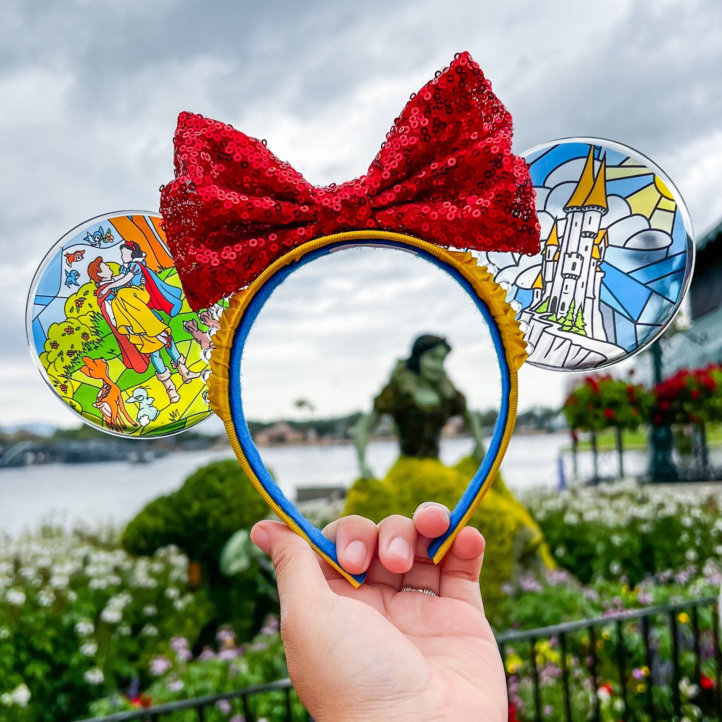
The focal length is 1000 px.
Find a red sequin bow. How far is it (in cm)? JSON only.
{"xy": [397, 188], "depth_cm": 39.9}
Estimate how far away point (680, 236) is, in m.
0.432
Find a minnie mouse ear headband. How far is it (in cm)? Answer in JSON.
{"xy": [391, 204], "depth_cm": 40.1}
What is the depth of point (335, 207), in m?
0.398
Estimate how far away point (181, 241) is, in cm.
40.4
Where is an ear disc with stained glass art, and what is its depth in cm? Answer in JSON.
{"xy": [597, 255], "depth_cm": 42.5}
